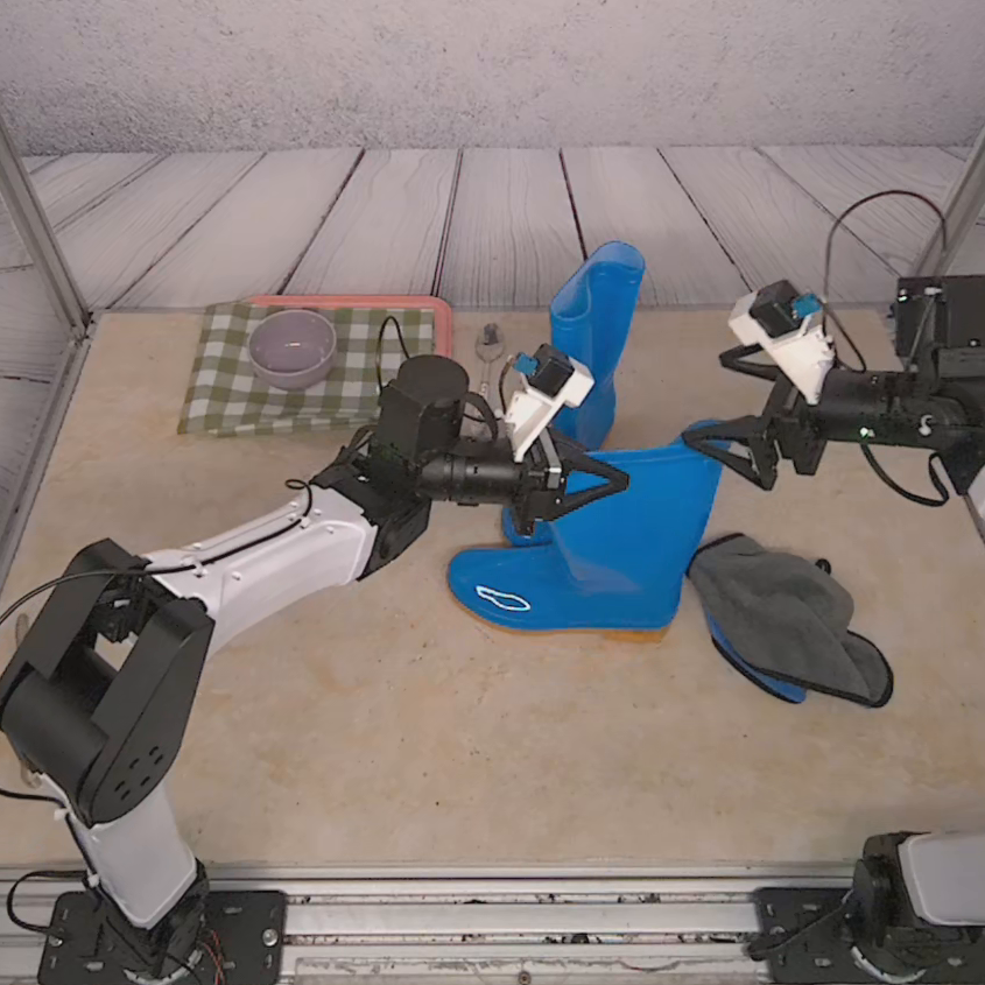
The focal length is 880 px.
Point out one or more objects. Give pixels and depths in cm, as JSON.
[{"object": "purple bowl", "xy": [286, 350], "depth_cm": 114.2}]
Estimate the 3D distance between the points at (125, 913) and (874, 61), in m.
1.080
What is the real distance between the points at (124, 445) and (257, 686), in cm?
36.8
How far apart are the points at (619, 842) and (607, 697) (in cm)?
13.0
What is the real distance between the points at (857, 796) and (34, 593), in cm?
75.7
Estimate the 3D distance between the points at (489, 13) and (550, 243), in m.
0.330
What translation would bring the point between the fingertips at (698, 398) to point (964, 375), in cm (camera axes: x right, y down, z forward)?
13.6, -1.9, -15.6
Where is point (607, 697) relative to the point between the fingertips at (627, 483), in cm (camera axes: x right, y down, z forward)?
0.7, 23.0, 12.7
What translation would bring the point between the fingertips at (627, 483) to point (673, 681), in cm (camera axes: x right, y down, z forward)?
7.6, 21.9, 14.2
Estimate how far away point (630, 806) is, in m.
0.822
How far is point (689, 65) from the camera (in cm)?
99.5
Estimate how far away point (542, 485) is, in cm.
69.7
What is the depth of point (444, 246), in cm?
118.9
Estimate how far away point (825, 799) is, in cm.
82.3
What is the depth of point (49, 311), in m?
1.218
